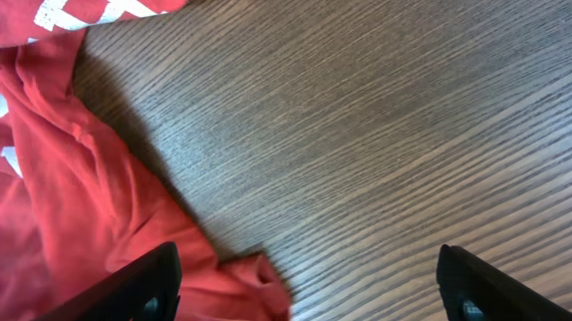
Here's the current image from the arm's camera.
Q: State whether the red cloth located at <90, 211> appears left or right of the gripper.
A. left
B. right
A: A. left
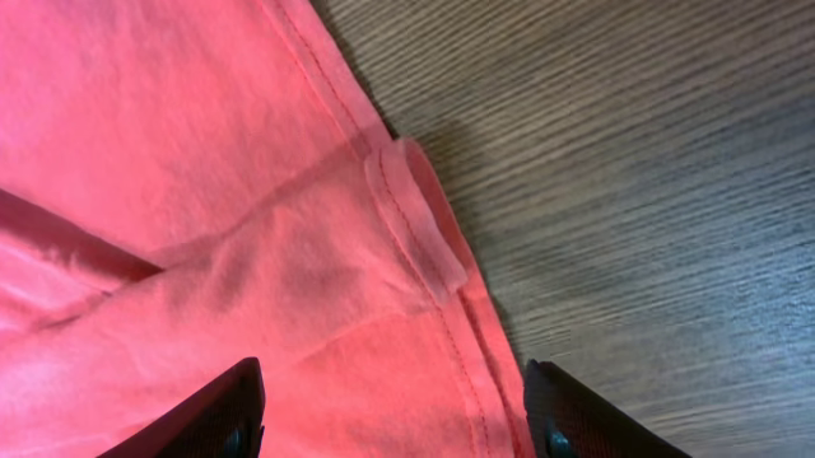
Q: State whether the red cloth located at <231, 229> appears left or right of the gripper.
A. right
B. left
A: B. left
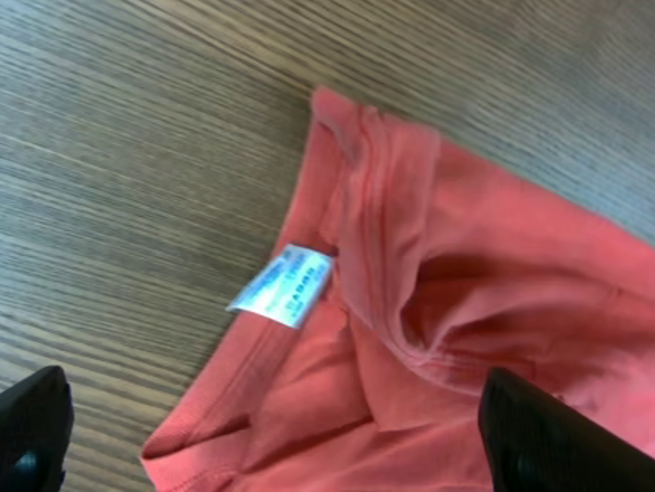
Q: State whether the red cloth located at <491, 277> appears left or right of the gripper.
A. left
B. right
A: B. right
